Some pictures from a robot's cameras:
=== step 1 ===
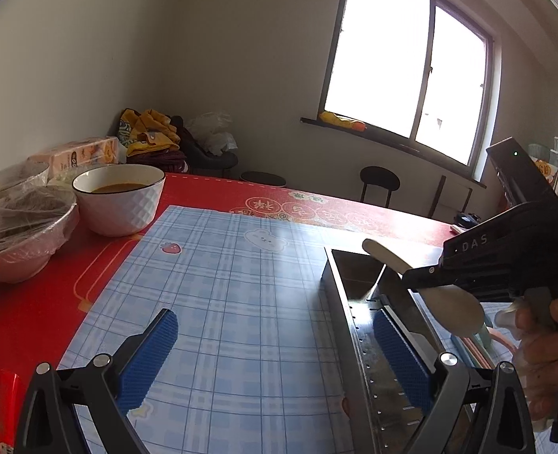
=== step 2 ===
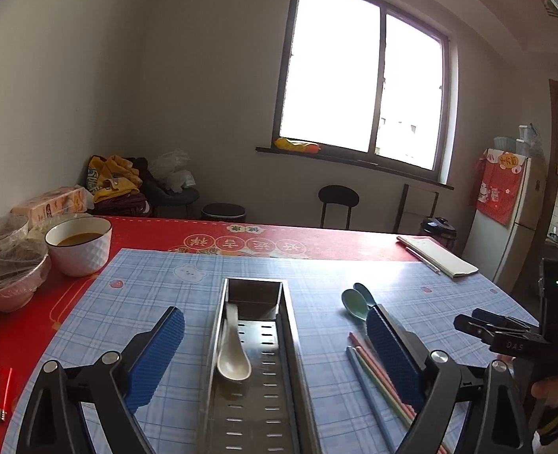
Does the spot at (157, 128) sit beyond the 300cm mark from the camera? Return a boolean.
False
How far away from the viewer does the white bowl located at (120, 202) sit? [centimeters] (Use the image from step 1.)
Roughly 25.0cm.
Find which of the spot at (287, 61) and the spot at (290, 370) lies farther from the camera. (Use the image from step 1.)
The spot at (287, 61).
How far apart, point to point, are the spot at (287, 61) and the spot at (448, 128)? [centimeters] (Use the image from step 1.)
Roughly 124.6cm.
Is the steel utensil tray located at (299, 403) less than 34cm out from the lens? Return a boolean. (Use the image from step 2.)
True
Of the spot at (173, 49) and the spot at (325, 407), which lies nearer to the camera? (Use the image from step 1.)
The spot at (325, 407).
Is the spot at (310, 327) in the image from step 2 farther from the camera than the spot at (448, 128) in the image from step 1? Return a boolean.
False
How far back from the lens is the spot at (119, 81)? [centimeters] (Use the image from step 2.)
Roughly 85.5cm.
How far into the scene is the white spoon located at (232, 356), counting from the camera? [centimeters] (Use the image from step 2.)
Roughly 24.0cm.
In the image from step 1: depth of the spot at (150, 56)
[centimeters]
Roughly 77.0cm.
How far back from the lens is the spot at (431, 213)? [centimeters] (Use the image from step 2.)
Roughly 161.4cm.
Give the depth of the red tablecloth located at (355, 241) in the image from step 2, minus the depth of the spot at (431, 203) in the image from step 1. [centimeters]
-77.8cm.
